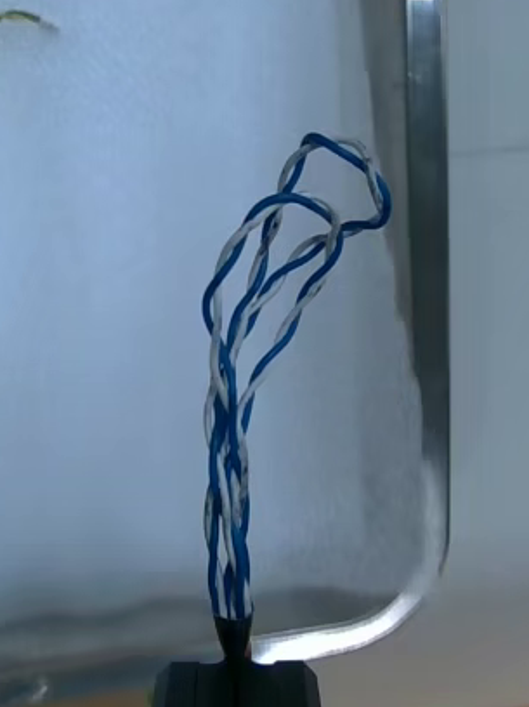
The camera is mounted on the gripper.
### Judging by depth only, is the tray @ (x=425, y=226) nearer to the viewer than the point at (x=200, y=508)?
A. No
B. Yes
B. Yes

